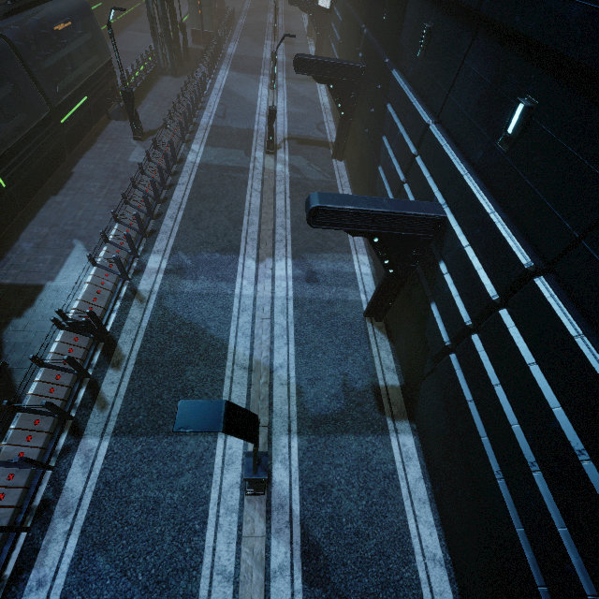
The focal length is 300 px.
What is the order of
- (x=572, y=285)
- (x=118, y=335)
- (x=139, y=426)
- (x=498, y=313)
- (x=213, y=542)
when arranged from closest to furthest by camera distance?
(x=572, y=285) < (x=498, y=313) < (x=213, y=542) < (x=139, y=426) < (x=118, y=335)

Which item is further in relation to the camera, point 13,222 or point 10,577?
point 13,222

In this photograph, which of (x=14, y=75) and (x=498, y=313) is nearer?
(x=498, y=313)

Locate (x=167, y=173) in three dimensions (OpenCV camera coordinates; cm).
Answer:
(-683, -649, 1544)

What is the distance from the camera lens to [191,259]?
12273 millimetres

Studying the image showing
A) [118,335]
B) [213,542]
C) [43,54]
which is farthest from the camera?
[43,54]

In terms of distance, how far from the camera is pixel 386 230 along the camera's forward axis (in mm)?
8047

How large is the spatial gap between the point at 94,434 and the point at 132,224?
8160 millimetres

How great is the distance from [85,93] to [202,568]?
2201 centimetres

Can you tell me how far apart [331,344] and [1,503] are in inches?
361

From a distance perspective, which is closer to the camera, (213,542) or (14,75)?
(213,542)

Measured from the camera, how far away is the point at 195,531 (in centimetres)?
708

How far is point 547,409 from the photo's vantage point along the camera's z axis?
15.9 feet

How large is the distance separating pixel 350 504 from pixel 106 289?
1017 cm

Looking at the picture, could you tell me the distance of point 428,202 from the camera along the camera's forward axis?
7.95 meters

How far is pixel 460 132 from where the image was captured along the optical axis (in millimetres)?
7691

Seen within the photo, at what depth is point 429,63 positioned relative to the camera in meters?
9.42

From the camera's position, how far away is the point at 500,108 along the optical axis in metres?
6.41

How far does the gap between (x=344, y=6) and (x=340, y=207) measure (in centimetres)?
2204

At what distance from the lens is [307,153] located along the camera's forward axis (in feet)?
62.2

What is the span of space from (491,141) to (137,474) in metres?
11.6

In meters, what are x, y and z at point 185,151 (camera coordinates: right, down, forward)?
(-6.58, -8.58, 17.33)

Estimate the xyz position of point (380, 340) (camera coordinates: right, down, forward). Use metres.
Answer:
(2.98, 1.50, 11.04)
